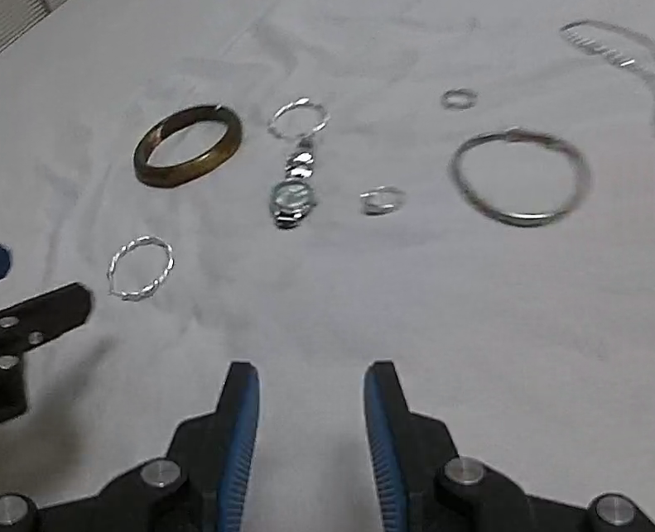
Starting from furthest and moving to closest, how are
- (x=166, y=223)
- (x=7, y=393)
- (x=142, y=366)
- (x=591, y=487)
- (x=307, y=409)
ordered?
(x=166, y=223) > (x=142, y=366) > (x=307, y=409) > (x=591, y=487) > (x=7, y=393)

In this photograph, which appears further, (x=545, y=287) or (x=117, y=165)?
(x=117, y=165)

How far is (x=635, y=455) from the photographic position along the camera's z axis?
5.62 inches

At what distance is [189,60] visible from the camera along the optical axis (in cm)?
38.5

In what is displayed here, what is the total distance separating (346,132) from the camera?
0.278 m

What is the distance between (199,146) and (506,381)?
8.81 inches

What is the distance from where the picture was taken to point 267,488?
166 millimetres

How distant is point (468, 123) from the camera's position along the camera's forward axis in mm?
263

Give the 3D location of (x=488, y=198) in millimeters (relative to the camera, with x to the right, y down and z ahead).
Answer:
(75, -31, 228)

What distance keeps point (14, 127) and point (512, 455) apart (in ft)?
1.542

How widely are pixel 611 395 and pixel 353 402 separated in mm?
95

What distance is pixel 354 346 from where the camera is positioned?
0.195 m

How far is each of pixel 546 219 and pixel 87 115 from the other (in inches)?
13.72

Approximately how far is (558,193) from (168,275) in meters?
0.190

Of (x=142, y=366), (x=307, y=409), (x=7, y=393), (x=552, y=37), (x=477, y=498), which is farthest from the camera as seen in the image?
(x=552, y=37)

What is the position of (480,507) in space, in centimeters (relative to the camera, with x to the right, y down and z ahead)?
(2.4, 3.8, 7.1)

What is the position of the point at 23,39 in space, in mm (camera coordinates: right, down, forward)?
(-455, -336, 606)

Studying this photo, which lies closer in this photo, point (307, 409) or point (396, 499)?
point (396, 499)

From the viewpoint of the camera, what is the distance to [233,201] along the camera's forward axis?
262mm

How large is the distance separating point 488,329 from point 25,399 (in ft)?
0.523

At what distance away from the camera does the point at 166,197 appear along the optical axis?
0.905 ft

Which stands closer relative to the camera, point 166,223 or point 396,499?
point 396,499

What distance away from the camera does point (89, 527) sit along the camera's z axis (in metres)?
0.069
